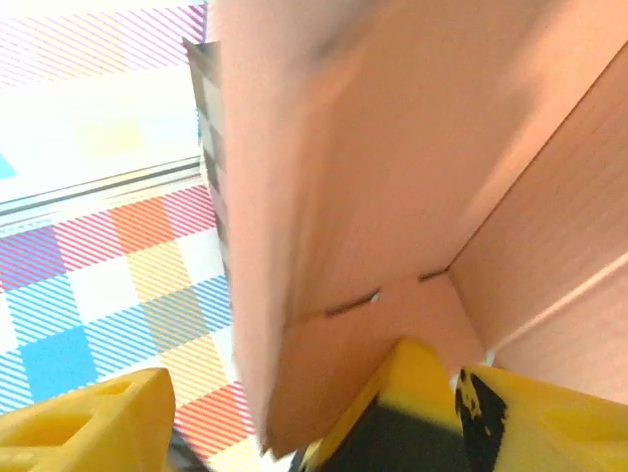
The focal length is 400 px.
> At what distance from the camera does pixel (x=115, y=224) appear (cm)?
About 66.5 cm
> Need the closer of pixel (x=195, y=186) and pixel (x=240, y=460) to the camera.
Pixel (x=240, y=460)
> Estimate the distance from the camera to pixel (x=52, y=54). Use cm.
About 40.2 cm
> I need the actual distance from pixel (x=195, y=186) to pixel (x=208, y=442), not the on-screen one. Use cm.
About 43.2 cm
> the depth at pixel (x=208, y=442) (cm)?
About 59.8 cm
> How far off is pixel (x=536, y=442) from whoever took this picture (cm)?
About 6.2 cm
> Can you tell how far pixel (x=370, y=445) is from the camera (cm)?
About 12.5 cm
